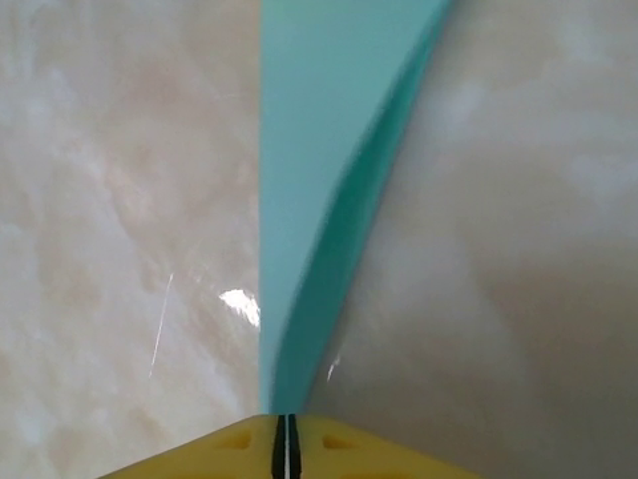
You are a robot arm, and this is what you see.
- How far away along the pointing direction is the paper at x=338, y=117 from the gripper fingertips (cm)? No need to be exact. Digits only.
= 3
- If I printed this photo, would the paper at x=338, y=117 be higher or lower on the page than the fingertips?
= higher
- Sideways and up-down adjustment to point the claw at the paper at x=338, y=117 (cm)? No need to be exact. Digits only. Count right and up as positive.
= [+1, +5]
